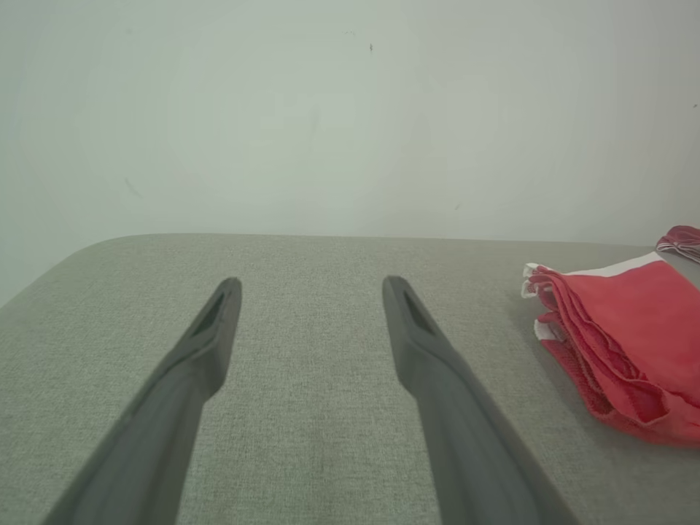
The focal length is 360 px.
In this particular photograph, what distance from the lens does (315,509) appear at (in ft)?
0.591

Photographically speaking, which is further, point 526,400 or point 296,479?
point 526,400

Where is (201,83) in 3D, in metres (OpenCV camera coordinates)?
(-0.234, -0.285, 0.542)

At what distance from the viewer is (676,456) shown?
22.9cm

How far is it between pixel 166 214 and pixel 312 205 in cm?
26.9

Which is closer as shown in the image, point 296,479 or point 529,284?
point 296,479

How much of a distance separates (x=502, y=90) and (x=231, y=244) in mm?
502

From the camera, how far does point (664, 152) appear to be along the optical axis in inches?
26.96

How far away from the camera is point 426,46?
0.567 metres

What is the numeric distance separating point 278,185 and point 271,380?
44.3 cm

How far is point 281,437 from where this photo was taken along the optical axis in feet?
0.691

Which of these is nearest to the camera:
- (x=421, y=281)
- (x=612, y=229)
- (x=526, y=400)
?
(x=526, y=400)

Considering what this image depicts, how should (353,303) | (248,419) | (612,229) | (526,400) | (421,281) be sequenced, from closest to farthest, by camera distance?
(248,419)
(526,400)
(353,303)
(421,281)
(612,229)

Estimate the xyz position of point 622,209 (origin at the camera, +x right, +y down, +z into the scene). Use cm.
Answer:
(51.9, -10.0, 72.5)

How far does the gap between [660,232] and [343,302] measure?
2.487 feet

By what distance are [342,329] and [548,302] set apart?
0.175 metres

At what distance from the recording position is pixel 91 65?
507mm

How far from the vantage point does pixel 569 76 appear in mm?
612

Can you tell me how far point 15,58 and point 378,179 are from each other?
24.30 inches

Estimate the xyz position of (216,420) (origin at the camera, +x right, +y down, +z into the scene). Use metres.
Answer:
(-0.086, 0.102, 0.215)

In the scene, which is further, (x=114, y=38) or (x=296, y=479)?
(x=114, y=38)

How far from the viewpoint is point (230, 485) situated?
0.183 meters

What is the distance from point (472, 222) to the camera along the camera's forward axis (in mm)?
699
